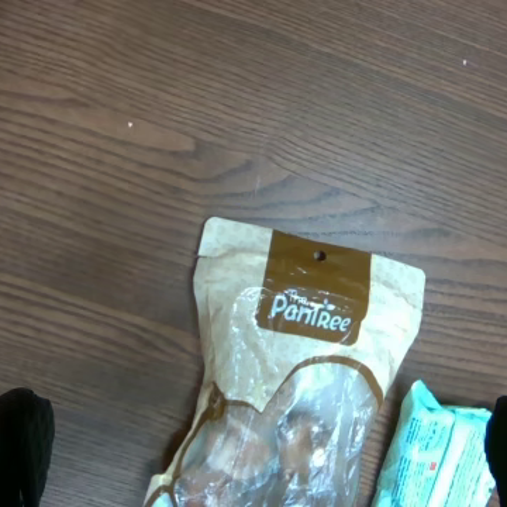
Q1. What's the fingertip-to-target distance if the target is the teal packet at x=437, y=473?
(1) 24.4 inches
(2) 9.7 inches
(3) 15.4 inches
A1. (2)

Q2. Is the target, the snack bag at x=311, y=304, left or right of where the fingers are?
(1) left
(2) right
A2. (2)

Q3. The snack bag at x=311, y=304 — how far ahead of the fingertips along the approach axis?
(1) 2.5 inches
(2) 1.5 inches
(3) 6.7 inches
(4) 4.1 inches
A3. (3)

